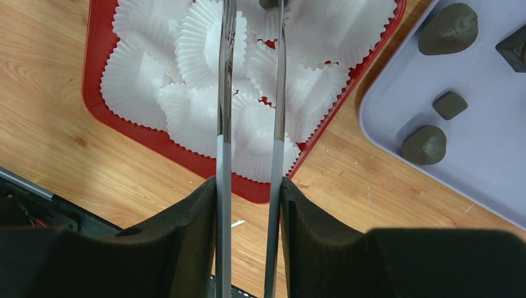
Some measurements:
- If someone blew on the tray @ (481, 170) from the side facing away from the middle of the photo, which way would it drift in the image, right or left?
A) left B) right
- A
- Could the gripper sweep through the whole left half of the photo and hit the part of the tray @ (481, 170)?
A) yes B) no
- B
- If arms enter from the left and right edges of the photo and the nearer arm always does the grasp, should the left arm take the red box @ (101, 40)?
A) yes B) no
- A
